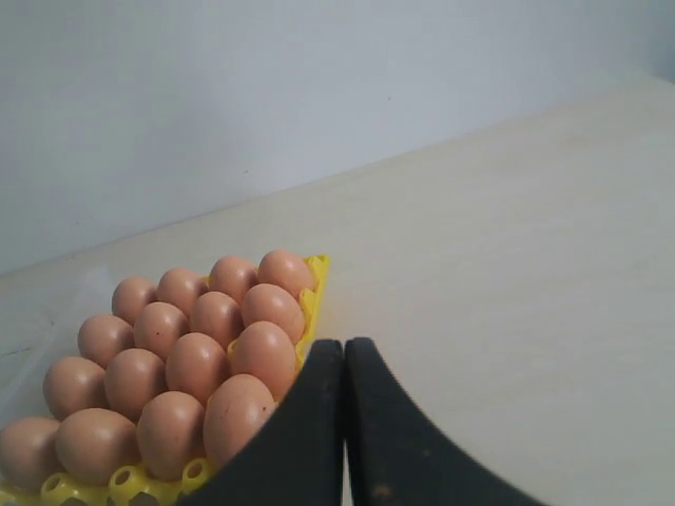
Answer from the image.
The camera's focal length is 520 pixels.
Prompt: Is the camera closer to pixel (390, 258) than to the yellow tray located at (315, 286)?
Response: No

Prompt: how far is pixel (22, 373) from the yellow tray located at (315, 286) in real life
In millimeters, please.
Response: Roughly 225mm

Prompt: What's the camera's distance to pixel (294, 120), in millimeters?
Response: Roughly 665mm

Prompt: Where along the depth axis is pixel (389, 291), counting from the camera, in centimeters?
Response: Roughly 45.3cm

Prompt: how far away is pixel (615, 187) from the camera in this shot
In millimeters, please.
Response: Roughly 490mm

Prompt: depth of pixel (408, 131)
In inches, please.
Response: Roughly 26.9in

